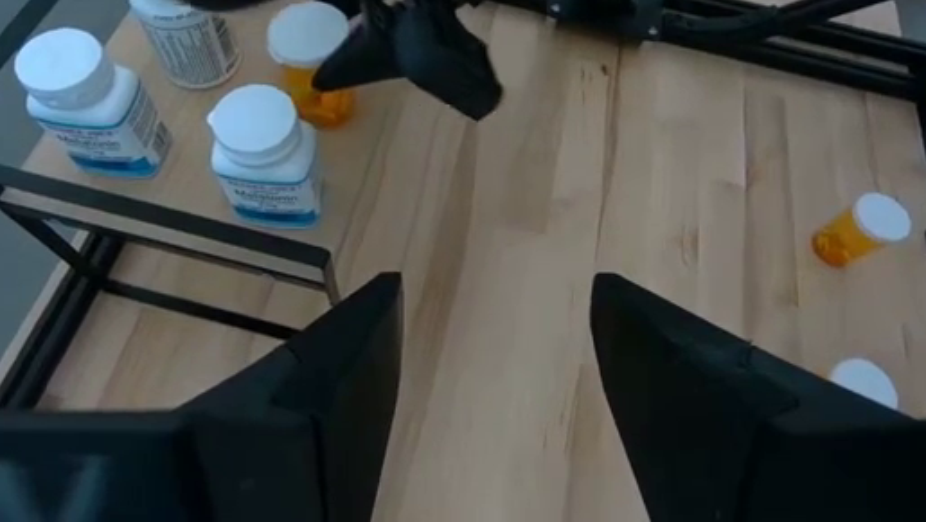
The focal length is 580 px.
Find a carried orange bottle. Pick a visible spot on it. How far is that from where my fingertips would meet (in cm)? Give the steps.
Where the fingertips would meet: pixel (507, 305), depth ≈ 11.0 cm
Carried orange bottle: pixel (308, 33), depth ≈ 32.6 cm
Forward = object depth − fingertip depth = 32.6 − 11.0 = 21.6 cm
Right of the fingertips ≈ -9.1 cm
Down from the fingertips ≈ -11.4 cm
Straight-line distance = √(forward² + right² + down²) = √(21.6² + (-9.1)² + (-11.4)²) = 26.1 cm
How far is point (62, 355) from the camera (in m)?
0.429
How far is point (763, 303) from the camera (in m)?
0.509
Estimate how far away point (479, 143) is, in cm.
55.8
